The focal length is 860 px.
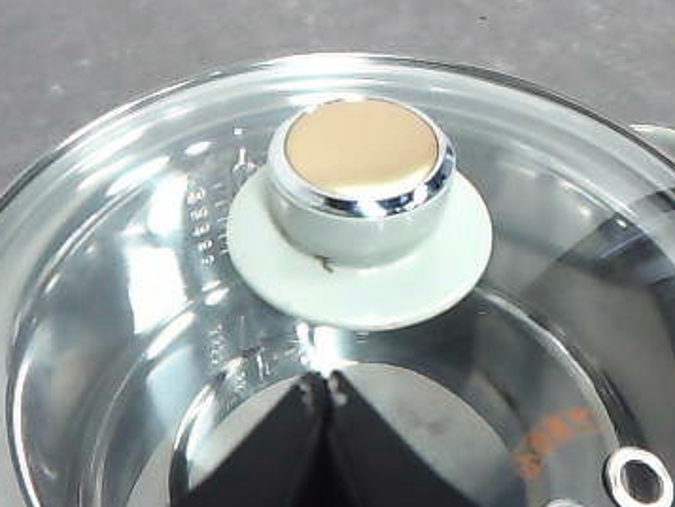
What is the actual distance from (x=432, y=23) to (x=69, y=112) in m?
0.248

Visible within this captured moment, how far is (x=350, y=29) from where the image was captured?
57.9 cm

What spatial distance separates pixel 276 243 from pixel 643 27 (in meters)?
0.452

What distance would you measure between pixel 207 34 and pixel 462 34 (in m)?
0.172

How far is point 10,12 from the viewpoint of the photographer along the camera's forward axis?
0.607 meters

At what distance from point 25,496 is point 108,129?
0.129m

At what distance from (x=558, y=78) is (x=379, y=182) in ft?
1.243

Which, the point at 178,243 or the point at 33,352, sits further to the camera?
the point at 178,243

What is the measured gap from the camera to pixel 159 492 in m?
0.250

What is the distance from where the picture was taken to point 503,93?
0.305m

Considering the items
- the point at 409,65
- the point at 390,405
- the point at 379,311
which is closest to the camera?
the point at 379,311

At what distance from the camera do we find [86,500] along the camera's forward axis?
23.6 centimetres

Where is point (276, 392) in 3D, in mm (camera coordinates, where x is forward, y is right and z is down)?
(275, -19, 44)

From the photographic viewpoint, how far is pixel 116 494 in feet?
0.805

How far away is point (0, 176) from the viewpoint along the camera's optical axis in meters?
0.484

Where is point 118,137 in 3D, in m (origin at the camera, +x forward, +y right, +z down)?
(0.292, -0.075, -0.040)

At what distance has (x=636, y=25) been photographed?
579mm

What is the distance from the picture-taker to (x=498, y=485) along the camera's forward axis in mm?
243

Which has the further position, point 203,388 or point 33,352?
point 203,388

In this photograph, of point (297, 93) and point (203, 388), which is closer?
point (203, 388)

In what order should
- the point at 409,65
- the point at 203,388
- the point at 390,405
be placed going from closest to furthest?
the point at 390,405, the point at 203,388, the point at 409,65

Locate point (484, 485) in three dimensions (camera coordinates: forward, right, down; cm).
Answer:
(24.1, 4.1, 6.4)

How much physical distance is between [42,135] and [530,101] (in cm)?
32.1
